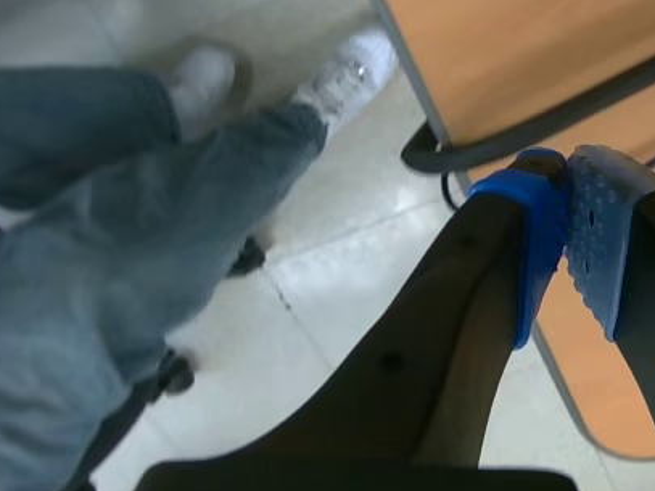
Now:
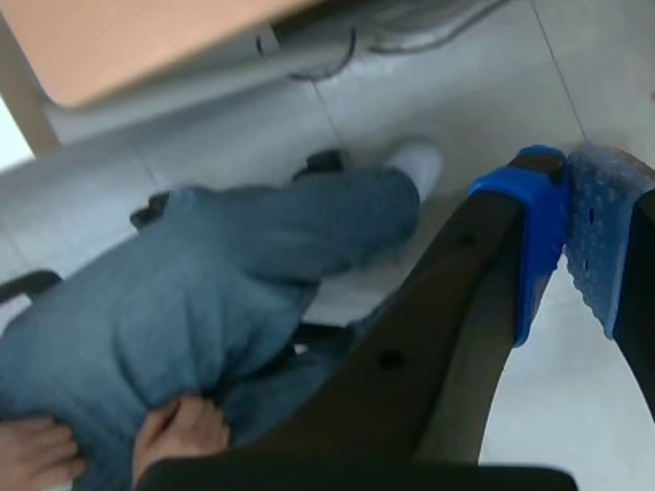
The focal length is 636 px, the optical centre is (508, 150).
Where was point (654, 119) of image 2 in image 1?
hidden
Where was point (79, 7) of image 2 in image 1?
out of view
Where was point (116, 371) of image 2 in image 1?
out of view
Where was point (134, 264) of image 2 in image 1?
out of view
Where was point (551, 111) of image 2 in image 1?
[356, 16]
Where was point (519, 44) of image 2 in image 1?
out of view
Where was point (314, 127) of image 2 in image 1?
[90, 48]
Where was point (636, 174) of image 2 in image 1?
on the gripper
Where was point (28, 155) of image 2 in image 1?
out of view
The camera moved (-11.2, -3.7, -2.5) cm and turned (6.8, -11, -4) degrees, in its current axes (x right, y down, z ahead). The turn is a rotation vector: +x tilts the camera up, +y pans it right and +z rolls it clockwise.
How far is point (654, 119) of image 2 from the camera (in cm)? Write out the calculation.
Same point in image 1: hidden, so can't triangulate
Depth by eye ≈ 112.3 cm
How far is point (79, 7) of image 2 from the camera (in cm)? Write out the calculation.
Same point in image 1: out of view, so can't triangulate
Depth by eye ≈ 45.1 cm
